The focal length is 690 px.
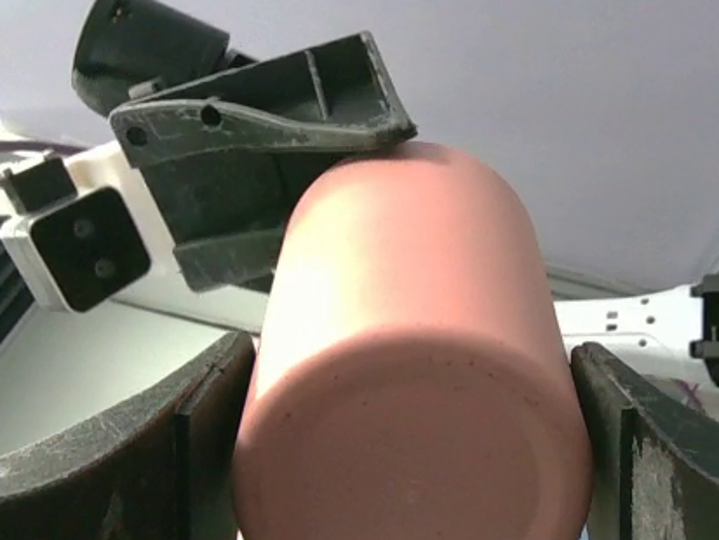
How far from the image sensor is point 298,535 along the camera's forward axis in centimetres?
11.8

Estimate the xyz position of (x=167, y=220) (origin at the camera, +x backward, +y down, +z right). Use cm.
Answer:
(-28.1, -2.0, -7.4)

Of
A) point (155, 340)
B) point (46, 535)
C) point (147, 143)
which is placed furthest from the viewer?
point (155, 340)

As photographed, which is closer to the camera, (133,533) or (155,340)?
(133,533)

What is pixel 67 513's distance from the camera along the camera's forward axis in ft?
0.212

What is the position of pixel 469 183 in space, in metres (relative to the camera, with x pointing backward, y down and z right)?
(-0.167, -0.021, 0.027)

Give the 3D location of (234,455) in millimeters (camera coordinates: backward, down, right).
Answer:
(-113, 30, -20)

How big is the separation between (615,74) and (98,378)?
8.185 feet

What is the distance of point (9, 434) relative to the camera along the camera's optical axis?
2553mm

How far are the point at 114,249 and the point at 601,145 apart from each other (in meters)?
0.573

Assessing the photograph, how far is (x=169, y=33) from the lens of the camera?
0.299 meters

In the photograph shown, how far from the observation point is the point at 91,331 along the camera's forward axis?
2864 millimetres

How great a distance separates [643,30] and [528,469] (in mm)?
622

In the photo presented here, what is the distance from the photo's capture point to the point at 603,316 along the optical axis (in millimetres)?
502

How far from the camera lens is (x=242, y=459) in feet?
0.377

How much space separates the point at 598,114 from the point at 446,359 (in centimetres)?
65.6

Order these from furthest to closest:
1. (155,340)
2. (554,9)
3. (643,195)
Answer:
(155,340) → (643,195) → (554,9)

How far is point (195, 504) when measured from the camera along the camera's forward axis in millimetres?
101

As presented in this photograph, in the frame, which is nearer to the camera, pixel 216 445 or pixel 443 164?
pixel 216 445

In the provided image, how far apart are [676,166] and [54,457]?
0.754m

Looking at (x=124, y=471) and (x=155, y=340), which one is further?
(x=155, y=340)

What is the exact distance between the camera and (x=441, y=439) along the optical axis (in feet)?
0.370

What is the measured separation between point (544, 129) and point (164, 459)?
69.7cm
